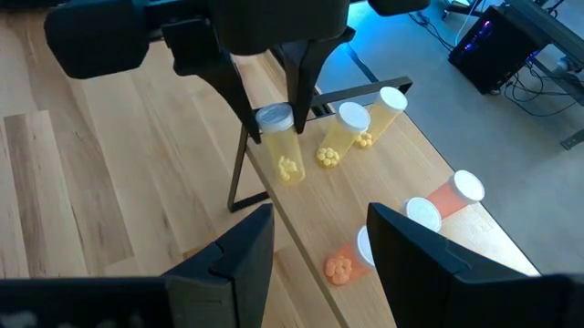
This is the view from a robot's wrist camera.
<question>If the robot pushed the yellow medicine bottle @ <275, 117> sideways toward the pink bottle @ <461, 191>, would it push to the left or right, as seen by the camera?</question>
<answer>right</answer>
<question>If you average the pixel positions of the yellow medicine bottle @ <275, 117> and the pink bottle @ <461, 191>, is the result to the left or right of the pink bottle @ <461, 191>?</question>
<answer>left</answer>
